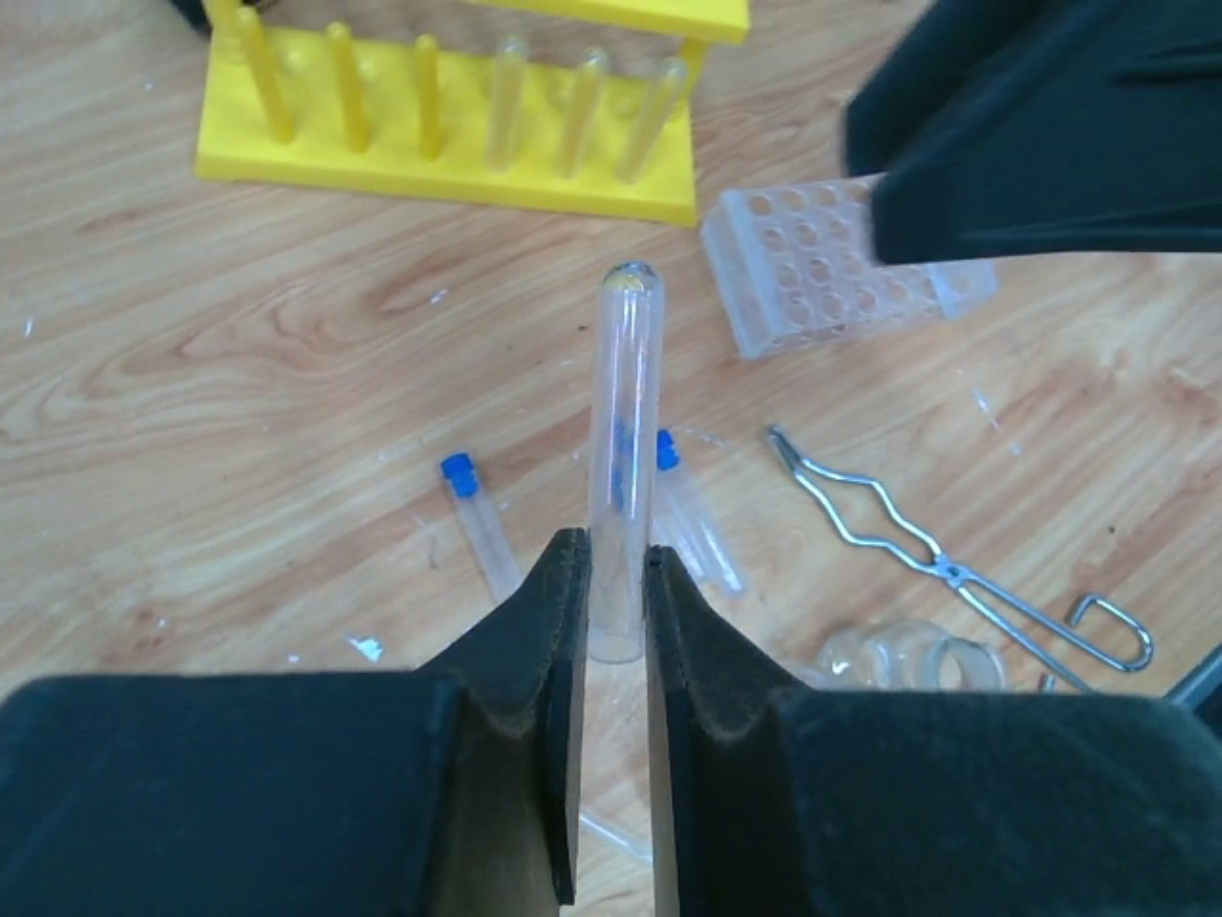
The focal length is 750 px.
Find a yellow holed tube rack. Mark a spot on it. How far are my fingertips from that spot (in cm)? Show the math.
Where the fingertips would meet: at (619, 558), depth ≈ 14.9 cm
Yellow holed tube rack: at (325, 109), depth ≈ 34.1 cm
Forward = object depth − fingertip depth = 34.1 − 14.9 = 19.2 cm
Right of the fingertips ≈ -13.6 cm
Down from the fingertips ≈ -18.2 cm
Total distance = √(forward² + right² + down²) = √(19.2² + (-13.6)² + (-18.2)²) = 29.7 cm
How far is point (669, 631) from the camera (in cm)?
9.7
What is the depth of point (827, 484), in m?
0.368
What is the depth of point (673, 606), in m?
0.106
